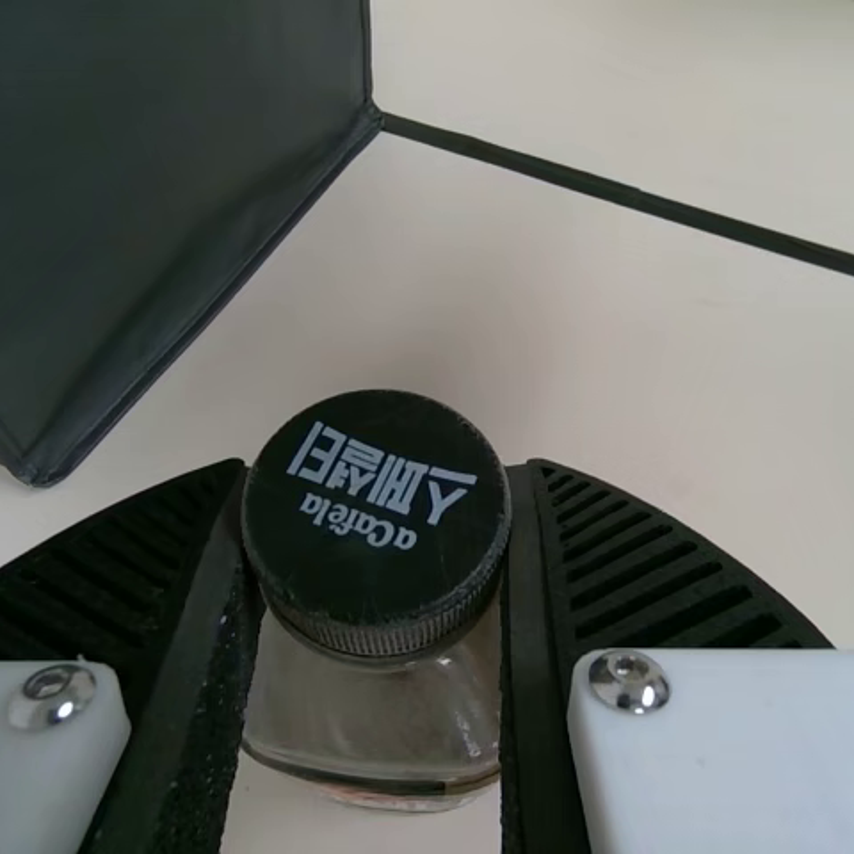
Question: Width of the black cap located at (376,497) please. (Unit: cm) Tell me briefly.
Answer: Edge to edge, the black cap located at (376,497) spans 3.9 cm.

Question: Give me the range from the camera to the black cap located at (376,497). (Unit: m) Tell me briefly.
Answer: The black cap located at (376,497) lies at roughly 0.103 m from the camera.

